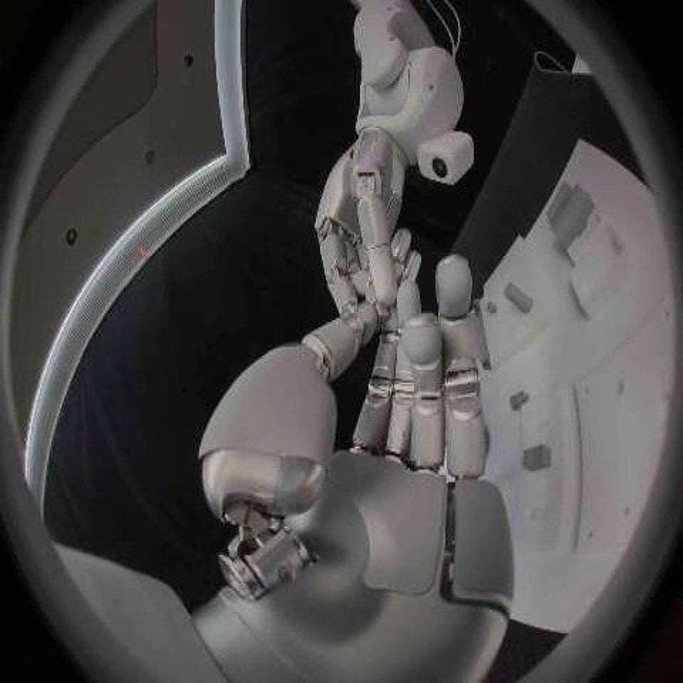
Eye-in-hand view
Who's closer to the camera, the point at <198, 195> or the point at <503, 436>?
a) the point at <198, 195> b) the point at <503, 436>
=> b
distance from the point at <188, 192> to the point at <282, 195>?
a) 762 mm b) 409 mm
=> a
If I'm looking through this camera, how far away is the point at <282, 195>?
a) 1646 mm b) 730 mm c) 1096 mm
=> c
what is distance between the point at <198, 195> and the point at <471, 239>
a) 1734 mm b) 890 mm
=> a
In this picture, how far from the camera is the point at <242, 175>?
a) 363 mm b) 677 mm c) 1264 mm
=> c
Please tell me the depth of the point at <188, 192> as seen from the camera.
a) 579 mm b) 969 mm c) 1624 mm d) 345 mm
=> b
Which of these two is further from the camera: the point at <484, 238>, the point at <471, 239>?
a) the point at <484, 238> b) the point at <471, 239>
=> b
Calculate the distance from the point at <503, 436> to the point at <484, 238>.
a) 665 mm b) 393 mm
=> b
